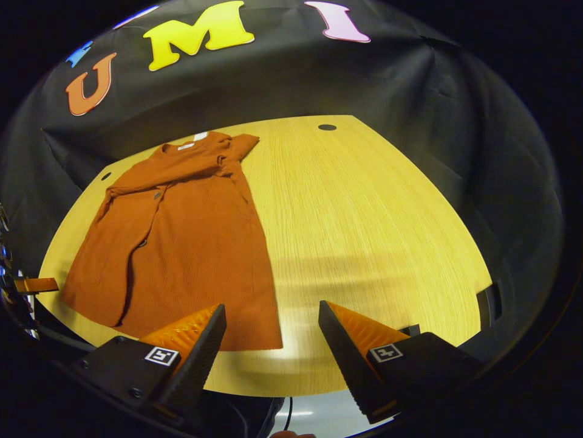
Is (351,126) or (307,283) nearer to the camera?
(307,283)

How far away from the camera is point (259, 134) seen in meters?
0.518

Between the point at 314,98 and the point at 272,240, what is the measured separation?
2.004ft

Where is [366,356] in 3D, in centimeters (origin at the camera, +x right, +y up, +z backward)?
(3.9, -7.4, -6.7)

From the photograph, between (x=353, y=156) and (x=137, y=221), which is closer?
(x=137, y=221)

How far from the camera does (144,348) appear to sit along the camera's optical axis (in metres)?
0.051

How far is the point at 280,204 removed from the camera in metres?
0.299

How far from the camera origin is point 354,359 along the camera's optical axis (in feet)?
0.225

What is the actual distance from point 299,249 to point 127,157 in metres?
0.856

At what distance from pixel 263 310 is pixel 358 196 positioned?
23.5 centimetres

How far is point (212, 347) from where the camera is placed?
0.089 metres

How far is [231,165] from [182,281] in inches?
10.38

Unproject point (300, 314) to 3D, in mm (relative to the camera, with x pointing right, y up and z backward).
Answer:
(12, -112, -181)

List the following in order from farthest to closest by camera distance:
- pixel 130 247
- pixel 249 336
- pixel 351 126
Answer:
pixel 351 126 > pixel 130 247 > pixel 249 336

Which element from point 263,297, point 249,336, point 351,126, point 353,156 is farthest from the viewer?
point 351,126

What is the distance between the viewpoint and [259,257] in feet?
0.762

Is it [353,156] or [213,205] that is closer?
[213,205]

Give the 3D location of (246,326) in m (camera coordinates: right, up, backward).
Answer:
(-0.044, -0.126, -0.170)

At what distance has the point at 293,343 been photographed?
15.8 cm

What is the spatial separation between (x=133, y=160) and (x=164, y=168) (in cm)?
34.0

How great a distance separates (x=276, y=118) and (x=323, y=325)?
70.4 cm

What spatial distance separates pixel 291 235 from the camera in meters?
0.256

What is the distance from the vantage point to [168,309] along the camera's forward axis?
7.04 inches
